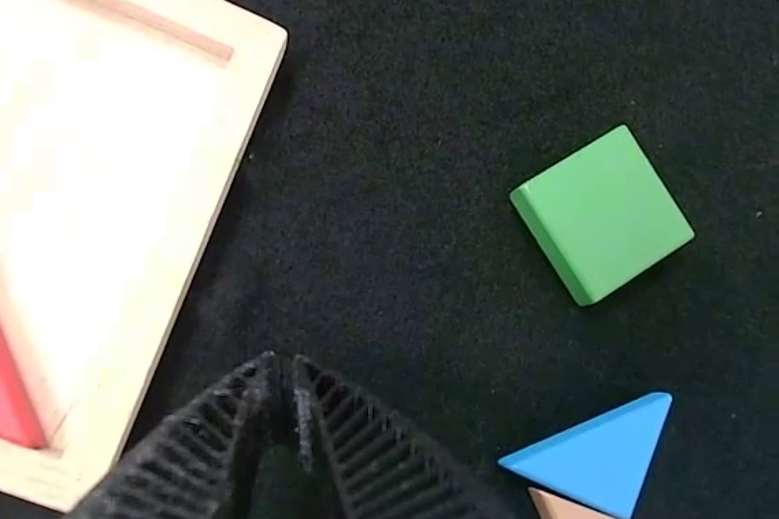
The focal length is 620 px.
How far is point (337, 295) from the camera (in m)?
0.16
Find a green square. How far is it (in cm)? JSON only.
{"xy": [601, 212], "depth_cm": 16.2}
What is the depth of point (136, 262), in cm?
14.8
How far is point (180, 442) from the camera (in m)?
0.10
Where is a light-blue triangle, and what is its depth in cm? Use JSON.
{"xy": [594, 462], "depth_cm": 15.4}
